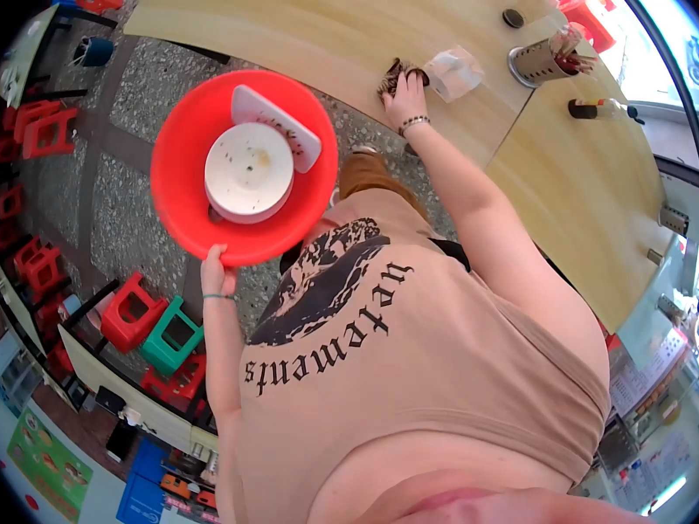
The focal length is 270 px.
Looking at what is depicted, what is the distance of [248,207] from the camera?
0.492 meters

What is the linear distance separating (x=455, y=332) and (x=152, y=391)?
279.4cm

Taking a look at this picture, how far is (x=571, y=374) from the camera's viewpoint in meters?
0.117

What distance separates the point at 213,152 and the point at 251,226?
0.173 meters

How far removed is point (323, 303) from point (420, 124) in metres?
0.355

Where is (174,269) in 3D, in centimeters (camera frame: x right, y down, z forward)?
(-115.5, 4.6, 150.1)

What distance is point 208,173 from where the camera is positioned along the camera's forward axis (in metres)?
0.450

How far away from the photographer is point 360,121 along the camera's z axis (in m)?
1.155

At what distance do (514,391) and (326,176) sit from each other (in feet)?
1.335

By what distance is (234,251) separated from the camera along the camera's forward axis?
457 mm

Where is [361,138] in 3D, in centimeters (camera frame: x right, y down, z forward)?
(5.4, -59.1, 118.5)

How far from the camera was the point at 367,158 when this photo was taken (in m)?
0.742

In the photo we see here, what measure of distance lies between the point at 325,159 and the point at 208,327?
0.343 m

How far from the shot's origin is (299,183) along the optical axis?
53.0 cm

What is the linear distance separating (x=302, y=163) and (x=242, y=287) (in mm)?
1185

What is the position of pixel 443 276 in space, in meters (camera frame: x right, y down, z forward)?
(0.083, 0.013, 0.226)

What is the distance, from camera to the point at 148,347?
1278mm

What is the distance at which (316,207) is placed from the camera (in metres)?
0.449
